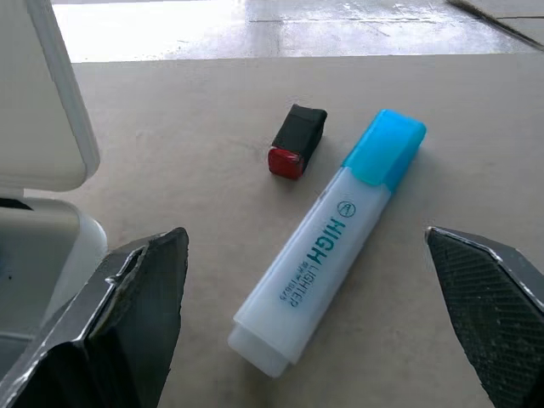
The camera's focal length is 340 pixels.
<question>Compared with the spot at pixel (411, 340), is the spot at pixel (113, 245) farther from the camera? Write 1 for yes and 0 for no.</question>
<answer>1</answer>
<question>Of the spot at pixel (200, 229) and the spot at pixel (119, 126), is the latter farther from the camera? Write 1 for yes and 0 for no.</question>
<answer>1</answer>
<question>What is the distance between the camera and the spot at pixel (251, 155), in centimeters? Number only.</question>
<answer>15.6</answer>
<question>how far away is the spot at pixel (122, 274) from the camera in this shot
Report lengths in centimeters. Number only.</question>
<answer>6.7</answer>
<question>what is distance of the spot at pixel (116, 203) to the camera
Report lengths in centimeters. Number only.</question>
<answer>14.1</answer>
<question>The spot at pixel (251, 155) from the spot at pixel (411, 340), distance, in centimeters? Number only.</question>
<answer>9.9</answer>
